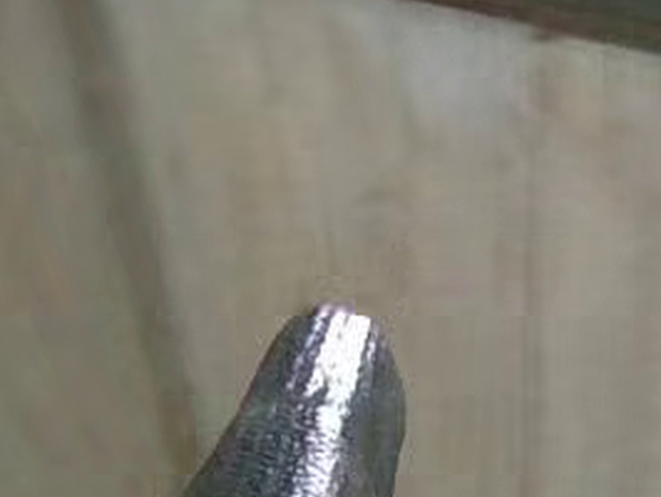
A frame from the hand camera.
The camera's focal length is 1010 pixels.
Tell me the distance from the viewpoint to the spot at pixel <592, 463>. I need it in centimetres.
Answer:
Close to 65.5cm.
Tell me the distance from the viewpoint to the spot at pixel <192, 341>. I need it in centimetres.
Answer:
Close to 97.6cm.
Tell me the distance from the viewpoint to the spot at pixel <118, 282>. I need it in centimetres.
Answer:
Close to 93.1cm.
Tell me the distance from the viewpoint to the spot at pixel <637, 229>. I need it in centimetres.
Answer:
Close to 54.0cm.
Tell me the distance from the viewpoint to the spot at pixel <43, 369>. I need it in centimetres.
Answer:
Close to 90.3cm.
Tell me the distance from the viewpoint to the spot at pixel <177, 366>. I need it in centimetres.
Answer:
Close to 100.6cm.
